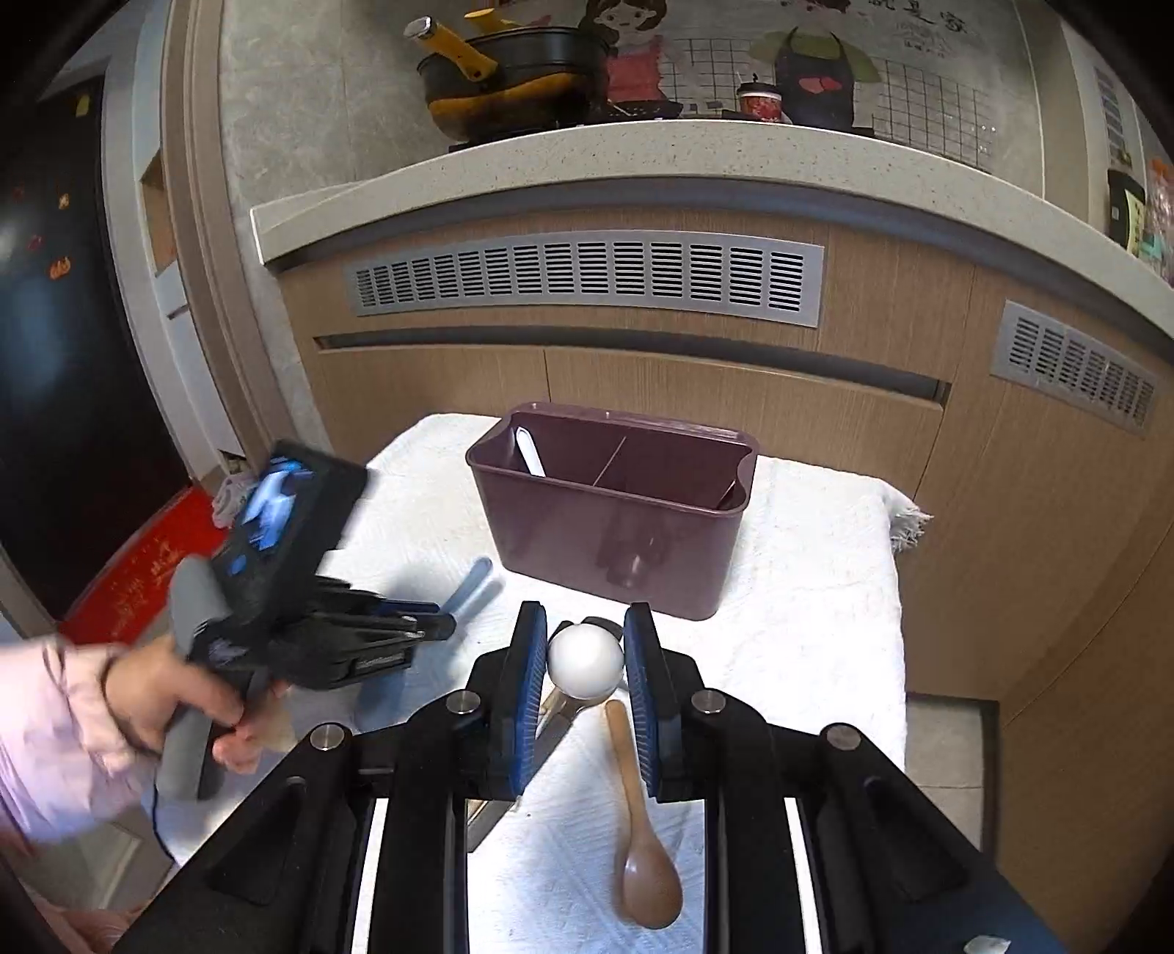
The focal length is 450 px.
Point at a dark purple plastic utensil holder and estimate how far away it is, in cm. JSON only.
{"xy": [637, 505], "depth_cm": 25.7}
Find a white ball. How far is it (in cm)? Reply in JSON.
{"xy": [585, 657], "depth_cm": 11.8}
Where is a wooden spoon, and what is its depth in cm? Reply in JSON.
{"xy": [646, 879], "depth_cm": 16.6}
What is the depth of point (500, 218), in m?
0.41
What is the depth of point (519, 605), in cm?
33.1
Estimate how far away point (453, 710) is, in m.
0.07
